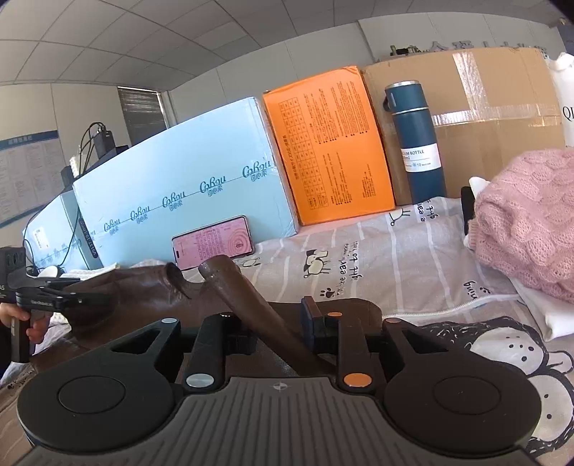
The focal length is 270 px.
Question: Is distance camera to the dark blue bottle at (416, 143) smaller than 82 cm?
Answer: yes

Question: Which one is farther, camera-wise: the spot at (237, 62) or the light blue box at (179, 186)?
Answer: the spot at (237, 62)

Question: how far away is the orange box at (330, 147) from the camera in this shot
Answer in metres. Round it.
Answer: 0.47 m

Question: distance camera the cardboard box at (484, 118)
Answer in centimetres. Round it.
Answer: 33 cm

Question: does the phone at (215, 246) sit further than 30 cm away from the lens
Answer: yes

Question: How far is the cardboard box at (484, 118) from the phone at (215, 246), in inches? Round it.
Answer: 22 in

